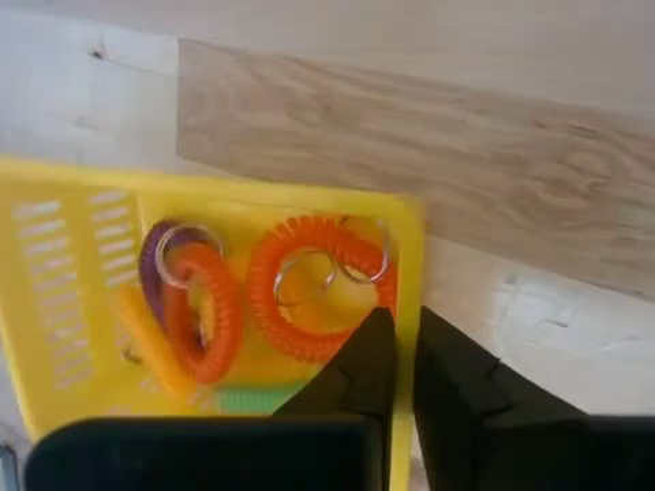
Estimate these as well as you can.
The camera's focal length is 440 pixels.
Compute the depth of the point at (547, 263) in camera coordinates.
Options: 25 cm | 13 cm
13 cm

The yellow basket near (47, 273) closer than 10 cm to the lens?
Options: No | Yes
No

Using depth, how far is the point at (606, 273) from the tabletop near (579, 162)? A rough figure will do.
3 cm.

is the point at (30, 145) closer than 50 cm to the camera
Options: No | Yes
Yes

If you measured from the camera, how much farther would the point at (89, 221) be than the point at (470, 332)?
Options: 5 cm | 3 cm
3 cm

